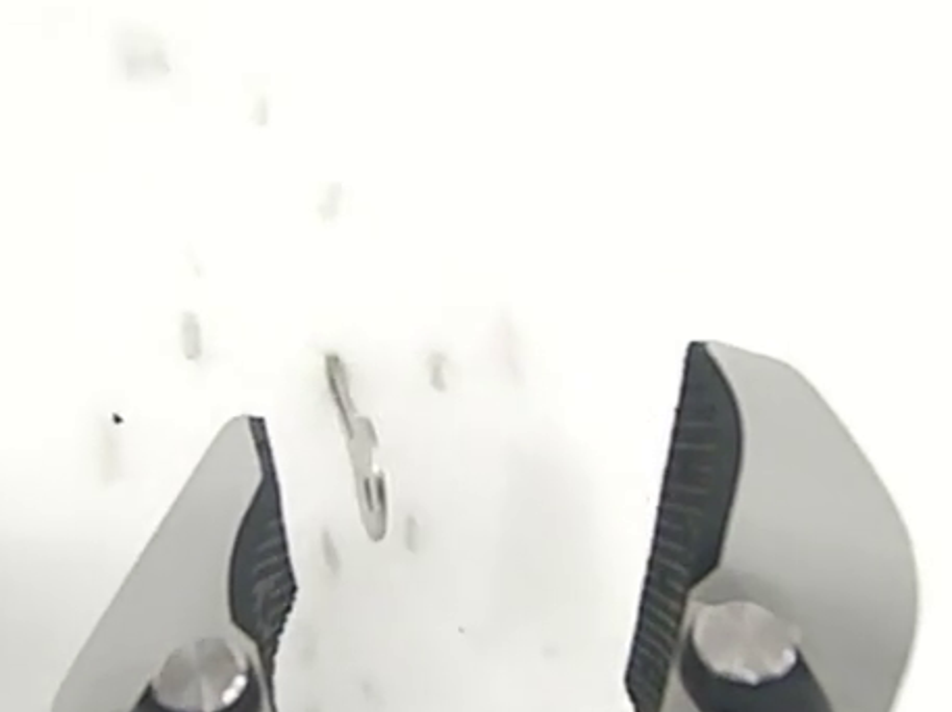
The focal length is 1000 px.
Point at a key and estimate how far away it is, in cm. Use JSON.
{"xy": [357, 444], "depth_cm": 17.0}
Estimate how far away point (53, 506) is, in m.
0.163
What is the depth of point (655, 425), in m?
0.176
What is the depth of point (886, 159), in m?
0.189
